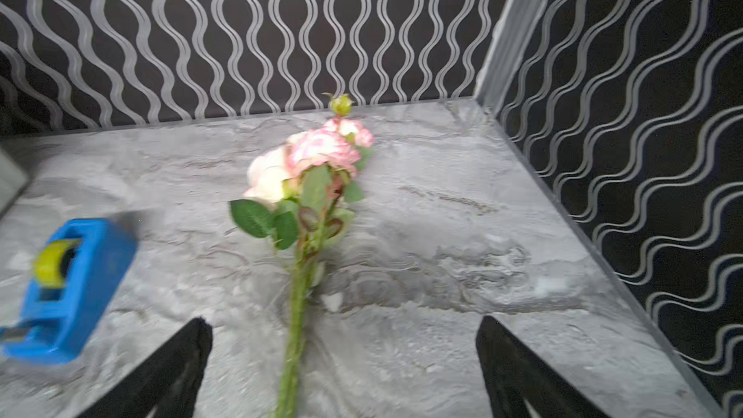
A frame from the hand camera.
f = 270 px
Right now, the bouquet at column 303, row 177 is 20.7 cm from the gripper tips.
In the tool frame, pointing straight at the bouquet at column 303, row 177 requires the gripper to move down.
